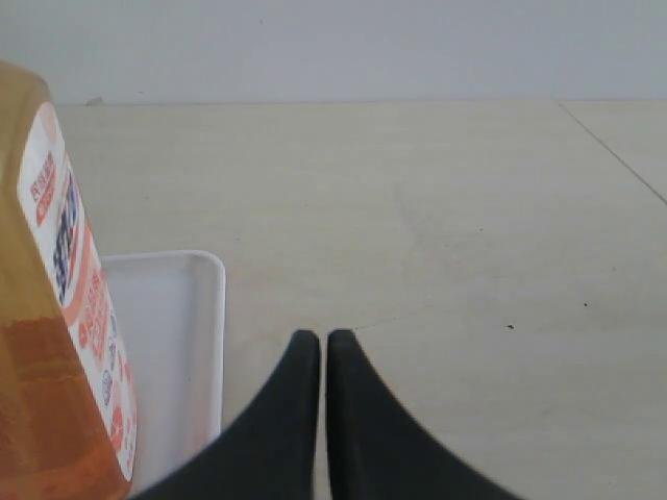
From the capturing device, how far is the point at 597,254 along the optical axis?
0.428 metres

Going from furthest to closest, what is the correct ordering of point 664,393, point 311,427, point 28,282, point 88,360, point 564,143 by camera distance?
point 564,143
point 664,393
point 88,360
point 28,282
point 311,427

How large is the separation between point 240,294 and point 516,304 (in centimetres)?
20.4

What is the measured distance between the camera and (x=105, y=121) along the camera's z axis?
610 mm

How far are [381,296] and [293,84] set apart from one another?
1.197ft

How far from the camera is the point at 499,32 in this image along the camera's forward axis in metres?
0.631

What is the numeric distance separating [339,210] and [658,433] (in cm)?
28.5

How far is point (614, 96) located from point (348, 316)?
0.549 m

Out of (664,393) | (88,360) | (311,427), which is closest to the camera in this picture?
(311,427)

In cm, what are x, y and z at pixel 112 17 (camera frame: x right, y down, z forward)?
(-24.6, -23.5, 57.9)

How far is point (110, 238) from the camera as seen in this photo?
431mm

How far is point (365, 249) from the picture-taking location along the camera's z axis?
1.402 feet

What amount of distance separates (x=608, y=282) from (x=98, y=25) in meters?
0.577

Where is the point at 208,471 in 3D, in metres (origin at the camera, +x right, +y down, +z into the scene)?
(-0.015, 0.030, 0.064)

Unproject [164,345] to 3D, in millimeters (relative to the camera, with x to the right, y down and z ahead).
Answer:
(-110, 77, 339)

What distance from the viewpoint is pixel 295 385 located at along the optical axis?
0.292ft

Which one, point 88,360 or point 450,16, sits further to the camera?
point 450,16

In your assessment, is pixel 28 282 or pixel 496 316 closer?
pixel 28 282

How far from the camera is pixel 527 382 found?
32.3cm

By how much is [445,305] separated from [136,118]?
1.455ft

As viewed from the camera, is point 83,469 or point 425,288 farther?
point 425,288

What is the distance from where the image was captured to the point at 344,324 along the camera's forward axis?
14.12 inches

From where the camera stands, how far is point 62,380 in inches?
7.30
